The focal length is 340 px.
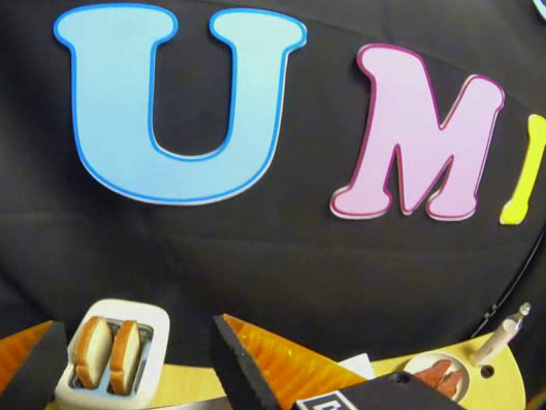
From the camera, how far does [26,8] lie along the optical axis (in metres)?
0.254

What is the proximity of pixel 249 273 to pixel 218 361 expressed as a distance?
36.9 cm

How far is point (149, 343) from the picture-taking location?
1.355 feet

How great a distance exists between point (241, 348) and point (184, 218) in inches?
13.44

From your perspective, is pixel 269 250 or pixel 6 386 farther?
pixel 269 250

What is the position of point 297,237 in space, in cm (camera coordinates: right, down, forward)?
(4.0, 5.4, 50.2)

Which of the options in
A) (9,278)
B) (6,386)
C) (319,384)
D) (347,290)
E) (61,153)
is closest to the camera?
(6,386)

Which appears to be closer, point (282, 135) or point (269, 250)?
point (282, 135)

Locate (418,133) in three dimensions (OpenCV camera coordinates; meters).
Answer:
(0.243, -0.115, 0.481)

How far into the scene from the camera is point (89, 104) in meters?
0.341

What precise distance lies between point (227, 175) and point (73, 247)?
0.260m

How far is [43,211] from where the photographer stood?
384 millimetres

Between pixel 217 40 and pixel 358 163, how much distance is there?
0.273 meters

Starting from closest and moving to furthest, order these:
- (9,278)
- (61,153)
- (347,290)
(61,153)
(9,278)
(347,290)

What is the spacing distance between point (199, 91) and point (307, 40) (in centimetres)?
16.4

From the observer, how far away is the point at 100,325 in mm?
362

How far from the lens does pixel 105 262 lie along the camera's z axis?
44.5 centimetres

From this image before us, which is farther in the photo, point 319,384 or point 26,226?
point 26,226

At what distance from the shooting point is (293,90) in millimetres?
407

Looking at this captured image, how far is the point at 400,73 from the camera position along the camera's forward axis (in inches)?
17.05

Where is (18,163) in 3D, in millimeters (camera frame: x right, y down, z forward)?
(-341, -63, 346)

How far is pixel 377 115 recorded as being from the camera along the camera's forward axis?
452 mm

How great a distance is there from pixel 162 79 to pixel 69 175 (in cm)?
19.6
